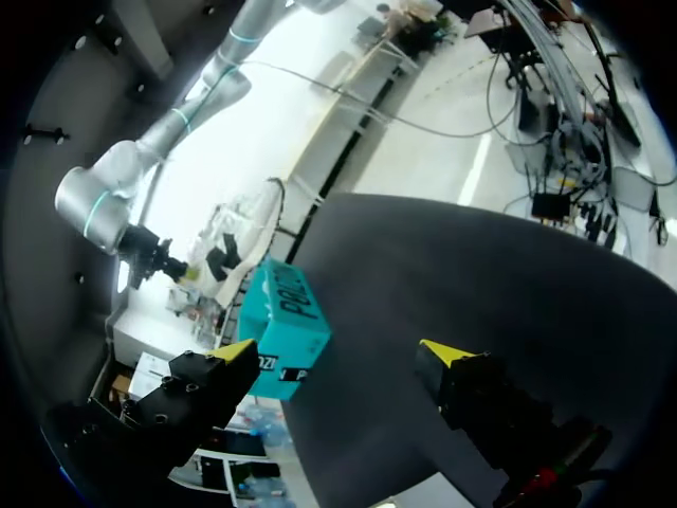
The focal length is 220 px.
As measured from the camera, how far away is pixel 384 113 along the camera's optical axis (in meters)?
2.780

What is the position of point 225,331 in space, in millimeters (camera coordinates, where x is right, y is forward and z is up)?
(-1789, 3072, -1136)

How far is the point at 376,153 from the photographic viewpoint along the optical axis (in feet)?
8.157

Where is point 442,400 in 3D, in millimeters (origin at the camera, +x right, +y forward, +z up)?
(37, 63, -51)

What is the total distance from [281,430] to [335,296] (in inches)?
68.77

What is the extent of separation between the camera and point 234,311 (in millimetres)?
3002

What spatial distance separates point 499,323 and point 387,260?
0.895ft

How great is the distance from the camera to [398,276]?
16.56 inches

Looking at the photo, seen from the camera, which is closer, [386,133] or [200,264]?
[200,264]

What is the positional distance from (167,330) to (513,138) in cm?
468.8

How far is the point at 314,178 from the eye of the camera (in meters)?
3.158

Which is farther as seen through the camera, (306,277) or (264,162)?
(264,162)

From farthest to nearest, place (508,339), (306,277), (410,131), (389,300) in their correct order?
(410,131) > (306,277) > (389,300) > (508,339)

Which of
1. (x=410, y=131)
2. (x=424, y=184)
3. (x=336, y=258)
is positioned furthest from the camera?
(x=410, y=131)

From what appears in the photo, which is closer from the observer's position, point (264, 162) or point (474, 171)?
point (474, 171)

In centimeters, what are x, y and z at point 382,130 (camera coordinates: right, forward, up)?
(57.6, 260.6, 172.8)

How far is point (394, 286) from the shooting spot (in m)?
0.422

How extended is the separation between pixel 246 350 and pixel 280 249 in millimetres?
3275

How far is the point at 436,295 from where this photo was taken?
0.331 meters

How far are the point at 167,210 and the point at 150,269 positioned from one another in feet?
9.829

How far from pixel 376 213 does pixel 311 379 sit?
46.7 centimetres

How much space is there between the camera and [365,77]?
2.802 metres

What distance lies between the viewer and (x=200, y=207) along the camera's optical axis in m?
2.576
